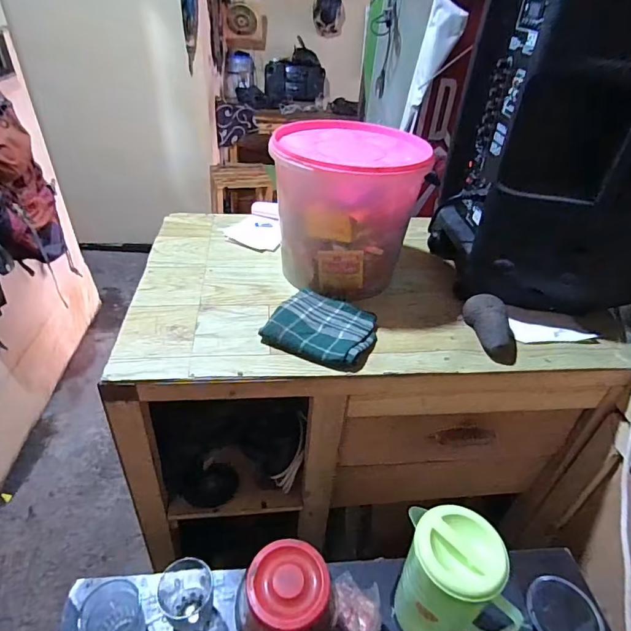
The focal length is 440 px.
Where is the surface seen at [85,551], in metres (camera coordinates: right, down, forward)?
(-0.726, 0.743, 1.371)

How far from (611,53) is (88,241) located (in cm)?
266.2

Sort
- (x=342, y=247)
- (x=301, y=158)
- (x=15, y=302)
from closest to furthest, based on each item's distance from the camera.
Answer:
(x=301, y=158), (x=342, y=247), (x=15, y=302)

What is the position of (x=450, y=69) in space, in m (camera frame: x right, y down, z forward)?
(0.325, -0.590, 1.045)

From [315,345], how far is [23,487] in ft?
4.92

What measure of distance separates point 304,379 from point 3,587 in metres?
1.32

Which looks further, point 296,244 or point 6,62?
point 6,62

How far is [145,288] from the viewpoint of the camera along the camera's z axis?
73.6 cm

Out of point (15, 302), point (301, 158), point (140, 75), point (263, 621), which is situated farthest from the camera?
point (140, 75)

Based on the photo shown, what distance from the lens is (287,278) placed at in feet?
2.58

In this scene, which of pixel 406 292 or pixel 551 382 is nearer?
pixel 551 382

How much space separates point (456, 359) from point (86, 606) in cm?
61.4

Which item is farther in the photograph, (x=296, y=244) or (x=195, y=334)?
(x=296, y=244)

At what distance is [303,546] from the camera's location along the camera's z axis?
57.6cm

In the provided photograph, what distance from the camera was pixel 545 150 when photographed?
61.2 cm

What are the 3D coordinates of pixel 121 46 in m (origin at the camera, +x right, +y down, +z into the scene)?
(-0.993, -1.377, 2.233)

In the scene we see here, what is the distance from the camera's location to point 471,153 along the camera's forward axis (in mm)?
775

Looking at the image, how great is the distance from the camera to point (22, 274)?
1.53 m

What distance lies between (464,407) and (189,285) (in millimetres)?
492

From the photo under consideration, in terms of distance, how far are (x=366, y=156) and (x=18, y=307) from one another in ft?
4.72

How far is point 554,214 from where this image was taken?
0.64 meters

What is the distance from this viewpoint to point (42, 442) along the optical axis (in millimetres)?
1683

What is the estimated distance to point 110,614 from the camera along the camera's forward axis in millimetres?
585
